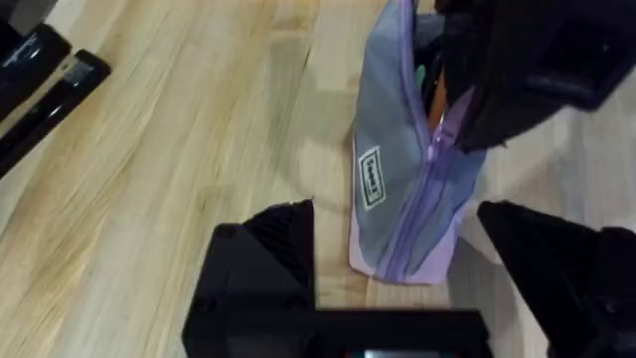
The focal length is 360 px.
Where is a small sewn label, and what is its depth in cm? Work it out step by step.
Position in the image: (372, 180)
Edges: (367, 151), (375, 205)
Span in the image = √((375 - 367)² + (205 - 151)²) = 55 px
True span ≈ 3.8 cm
Depth = focal length · true span / span in the image = 360 · 3.8 / 55 = 24.9 cm
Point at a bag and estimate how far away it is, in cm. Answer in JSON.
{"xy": [413, 172], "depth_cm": 20.3}
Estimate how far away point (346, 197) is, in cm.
30.2
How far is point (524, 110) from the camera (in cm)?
12.8
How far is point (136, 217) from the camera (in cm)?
31.2
